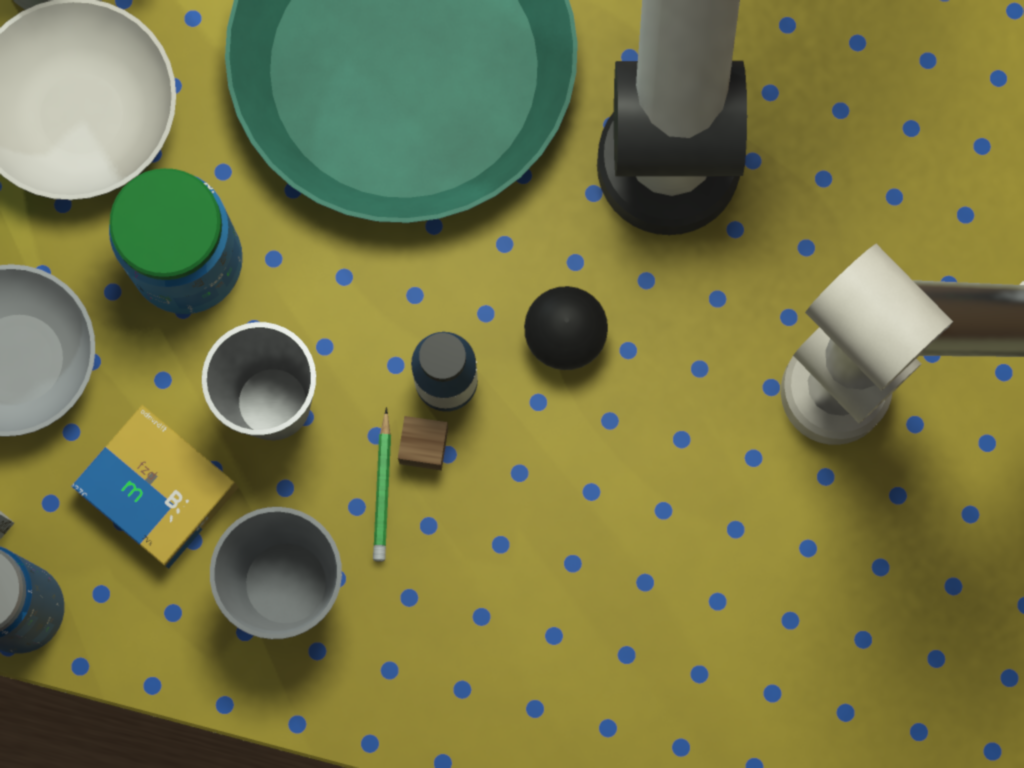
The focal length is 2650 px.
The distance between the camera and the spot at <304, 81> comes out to 1.84 m.
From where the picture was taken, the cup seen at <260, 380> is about 1.81 m away.
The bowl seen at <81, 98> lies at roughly 1.84 m from the camera.
